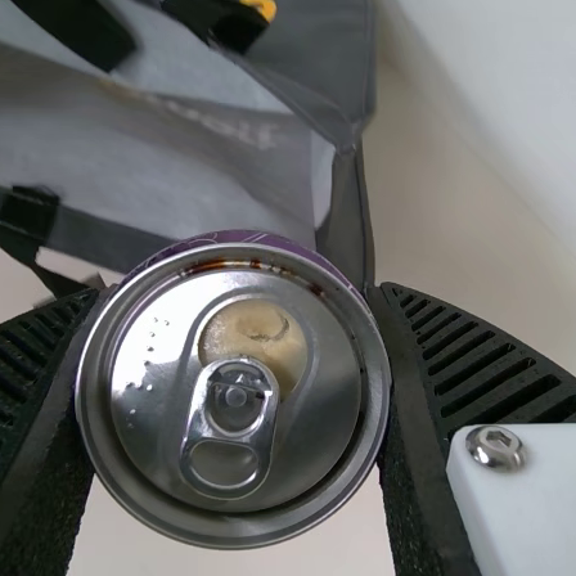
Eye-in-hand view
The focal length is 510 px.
### How broad is the can at [233, 388]?
Options: 5 cm | 3 cm
5 cm

